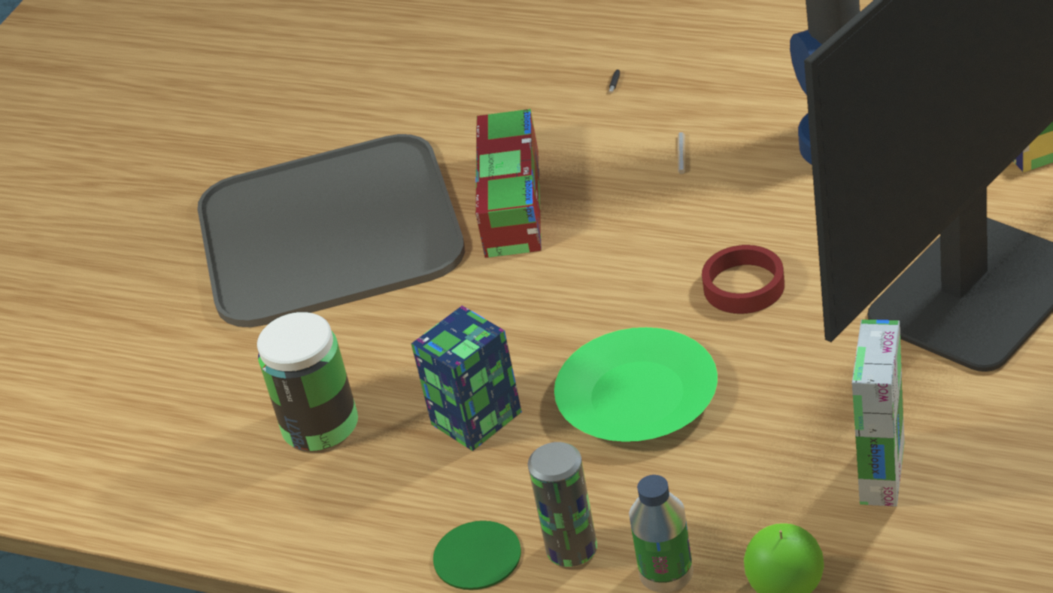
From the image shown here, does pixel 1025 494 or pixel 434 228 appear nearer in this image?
pixel 1025 494

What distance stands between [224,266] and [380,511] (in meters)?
0.49

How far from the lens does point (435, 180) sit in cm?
260.9

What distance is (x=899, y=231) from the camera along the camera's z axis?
2.10 meters

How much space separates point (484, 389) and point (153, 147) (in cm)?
77.5

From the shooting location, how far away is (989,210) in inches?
94.92

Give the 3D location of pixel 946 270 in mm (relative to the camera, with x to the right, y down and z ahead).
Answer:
(463, -29, 2278)

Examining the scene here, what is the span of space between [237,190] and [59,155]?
0.952 ft

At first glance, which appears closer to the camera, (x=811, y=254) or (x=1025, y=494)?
(x=1025, y=494)

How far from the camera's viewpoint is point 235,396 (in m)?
2.36

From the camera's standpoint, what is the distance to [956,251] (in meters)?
2.25

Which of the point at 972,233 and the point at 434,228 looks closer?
the point at 972,233

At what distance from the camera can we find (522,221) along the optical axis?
2.45 metres

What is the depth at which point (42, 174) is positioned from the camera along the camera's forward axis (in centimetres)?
275.3

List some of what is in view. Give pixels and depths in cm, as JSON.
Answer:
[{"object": "box", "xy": [878, 412], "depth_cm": 200.4}]

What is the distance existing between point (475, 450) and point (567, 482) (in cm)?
24.8

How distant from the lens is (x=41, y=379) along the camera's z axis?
2435mm

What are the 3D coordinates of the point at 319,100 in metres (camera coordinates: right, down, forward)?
(-0.279, -0.264, 2.787)
